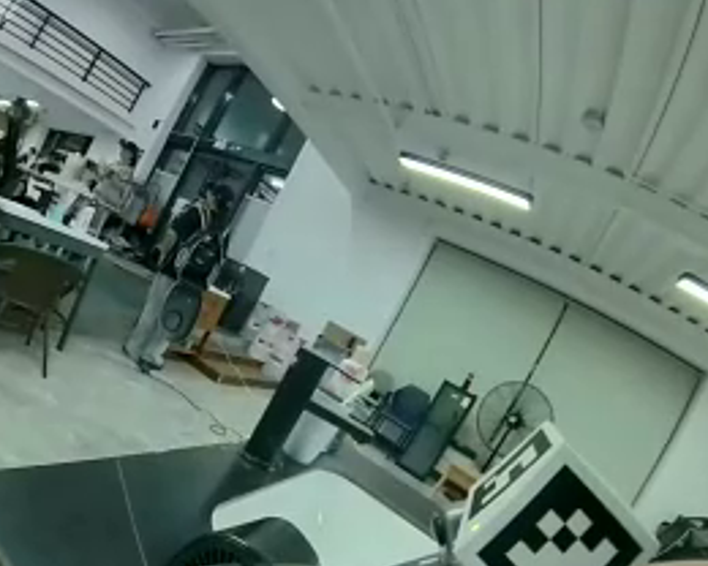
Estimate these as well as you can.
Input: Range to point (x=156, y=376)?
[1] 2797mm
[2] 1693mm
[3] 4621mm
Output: [1] 2797mm
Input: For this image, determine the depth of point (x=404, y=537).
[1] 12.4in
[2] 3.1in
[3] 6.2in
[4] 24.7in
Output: [4] 24.7in
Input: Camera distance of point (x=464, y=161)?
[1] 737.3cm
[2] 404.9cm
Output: [2] 404.9cm
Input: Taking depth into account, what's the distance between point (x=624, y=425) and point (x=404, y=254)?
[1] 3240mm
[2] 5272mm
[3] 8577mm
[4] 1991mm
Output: [1] 3240mm
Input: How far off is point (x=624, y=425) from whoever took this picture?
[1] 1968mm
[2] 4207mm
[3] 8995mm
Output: [2] 4207mm
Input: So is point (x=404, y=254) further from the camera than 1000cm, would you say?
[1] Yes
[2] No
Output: [2] No
